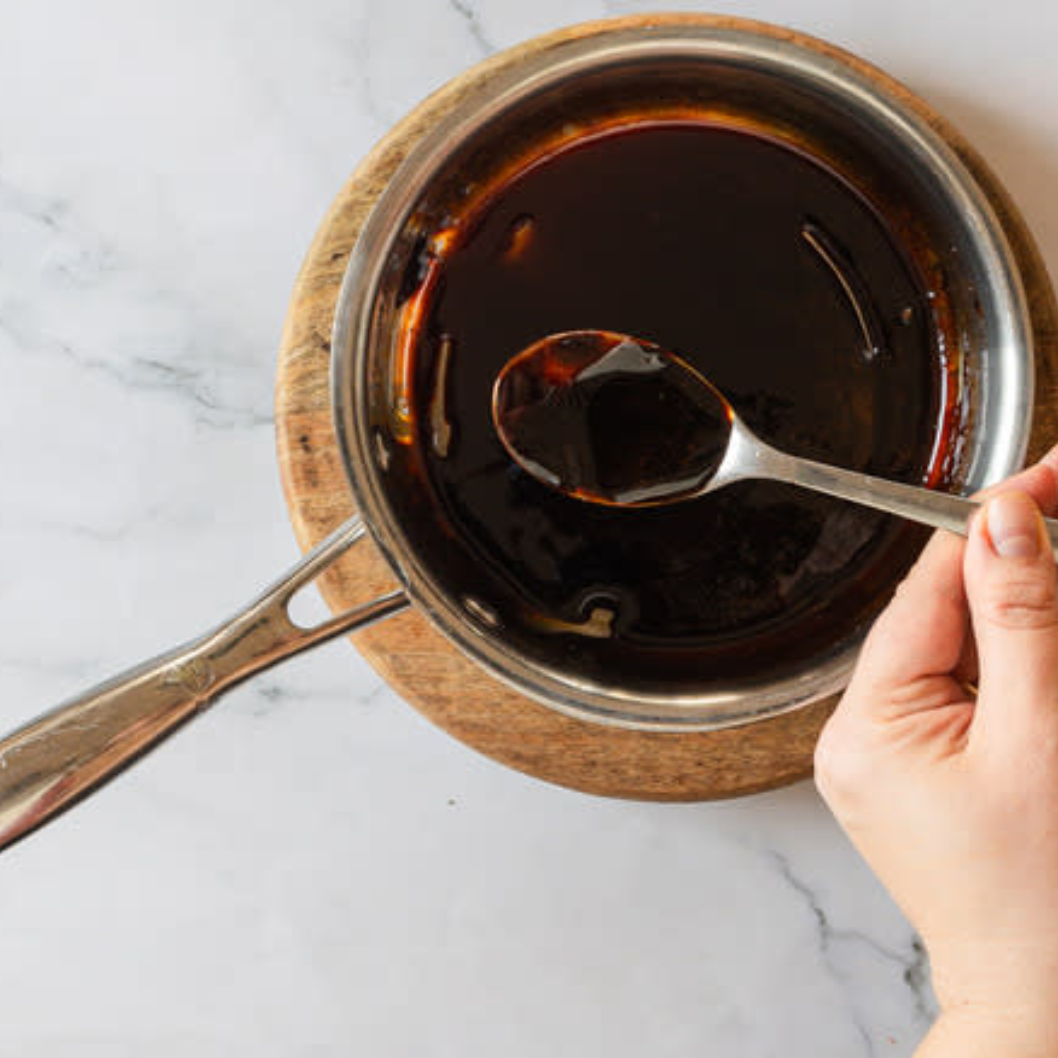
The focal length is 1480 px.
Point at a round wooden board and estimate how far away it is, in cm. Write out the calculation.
Position in the image: (443, 660)
Opposite edges: (501, 762), (667, 15)
Apparent size = sqrt((667 - 501)^2 + (762 - 15)^2) = 765 px
True size: about 19.6 cm
Distance = focal length * true size / apparent size = 1480 * 19.6 / 765 = 37.9 cm
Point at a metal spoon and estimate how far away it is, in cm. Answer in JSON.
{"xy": [708, 448], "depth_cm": 34.6}
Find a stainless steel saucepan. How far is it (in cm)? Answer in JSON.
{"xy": [404, 506], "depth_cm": 33.5}
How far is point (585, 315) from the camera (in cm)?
34.6
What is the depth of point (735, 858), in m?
0.428
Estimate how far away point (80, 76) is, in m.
0.425
